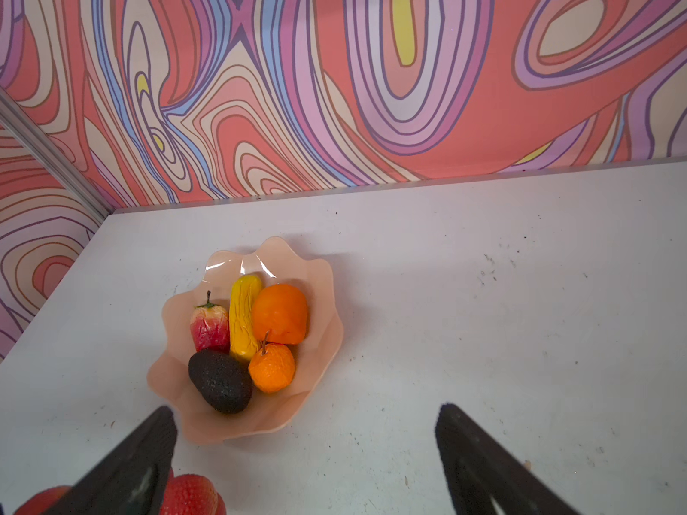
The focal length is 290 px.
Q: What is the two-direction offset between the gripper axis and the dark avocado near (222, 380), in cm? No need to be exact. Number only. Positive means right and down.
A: -9, 17
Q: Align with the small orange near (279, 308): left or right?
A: left
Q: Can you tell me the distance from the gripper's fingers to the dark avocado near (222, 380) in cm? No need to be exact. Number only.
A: 25
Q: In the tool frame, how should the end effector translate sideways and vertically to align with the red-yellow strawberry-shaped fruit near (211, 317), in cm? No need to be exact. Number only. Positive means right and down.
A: -12, 15
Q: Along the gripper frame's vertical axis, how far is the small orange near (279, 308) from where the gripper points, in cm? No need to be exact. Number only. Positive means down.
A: 12
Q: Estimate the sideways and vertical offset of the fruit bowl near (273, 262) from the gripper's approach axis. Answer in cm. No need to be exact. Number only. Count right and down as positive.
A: -4, 12
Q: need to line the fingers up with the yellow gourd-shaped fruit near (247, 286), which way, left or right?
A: left
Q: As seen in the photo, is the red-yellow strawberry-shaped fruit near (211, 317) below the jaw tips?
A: no
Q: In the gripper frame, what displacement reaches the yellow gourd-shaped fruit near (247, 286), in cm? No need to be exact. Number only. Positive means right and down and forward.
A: -7, 13, 28
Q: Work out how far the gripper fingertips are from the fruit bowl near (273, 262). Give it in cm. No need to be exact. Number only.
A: 35
